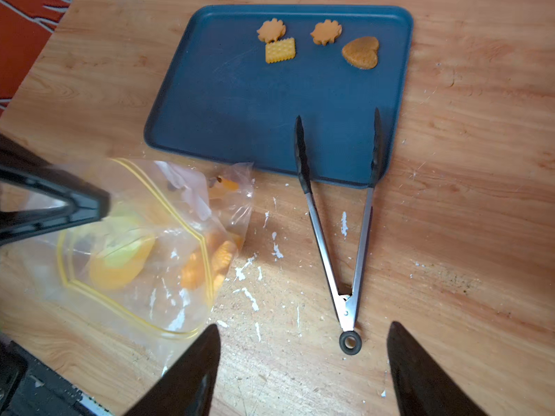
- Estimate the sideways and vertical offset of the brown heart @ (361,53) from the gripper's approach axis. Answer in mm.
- Right 77 millimetres, then up 117 millimetres
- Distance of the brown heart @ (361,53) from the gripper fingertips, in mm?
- 350 millimetres
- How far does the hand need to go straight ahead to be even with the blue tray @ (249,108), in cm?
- 31.8 centimetres
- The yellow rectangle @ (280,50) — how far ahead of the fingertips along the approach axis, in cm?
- 36.2 centimetres
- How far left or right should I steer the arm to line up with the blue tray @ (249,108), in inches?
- Left 3.5 inches
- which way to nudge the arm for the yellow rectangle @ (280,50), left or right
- Left
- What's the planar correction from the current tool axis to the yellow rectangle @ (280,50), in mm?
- Left 41 millimetres, then up 124 millimetres
